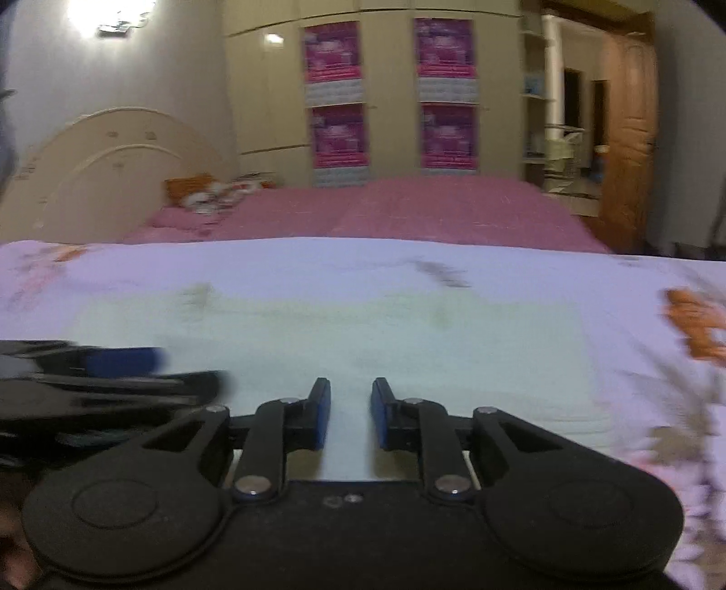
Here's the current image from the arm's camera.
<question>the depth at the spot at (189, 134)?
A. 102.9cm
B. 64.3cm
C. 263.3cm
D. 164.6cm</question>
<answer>D.</answer>
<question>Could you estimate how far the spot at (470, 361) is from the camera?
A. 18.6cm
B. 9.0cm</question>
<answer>A.</answer>
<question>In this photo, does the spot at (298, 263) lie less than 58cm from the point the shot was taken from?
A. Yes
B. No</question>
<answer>A.</answer>
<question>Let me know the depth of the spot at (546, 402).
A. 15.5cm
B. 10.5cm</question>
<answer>A.</answer>
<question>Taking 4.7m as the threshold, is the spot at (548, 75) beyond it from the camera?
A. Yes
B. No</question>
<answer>B.</answer>
